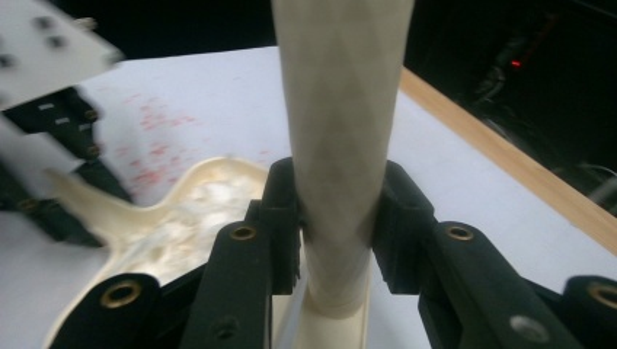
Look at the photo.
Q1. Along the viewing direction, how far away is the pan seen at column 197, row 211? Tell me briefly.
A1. Depth: 21.4 centimeters.

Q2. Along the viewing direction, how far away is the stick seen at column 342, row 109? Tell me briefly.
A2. Depth: 6.5 centimeters.

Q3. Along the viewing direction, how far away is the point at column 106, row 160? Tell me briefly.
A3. Depth: 25.1 centimeters.

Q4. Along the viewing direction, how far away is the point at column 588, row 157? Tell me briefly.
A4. Depth: 133.3 centimeters.

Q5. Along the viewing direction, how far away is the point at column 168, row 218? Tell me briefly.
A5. Depth: 20.9 centimeters.

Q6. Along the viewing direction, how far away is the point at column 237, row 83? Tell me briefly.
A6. Depth: 36.3 centimeters.

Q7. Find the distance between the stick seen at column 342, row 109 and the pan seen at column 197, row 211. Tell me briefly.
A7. 17.4 centimeters or so.

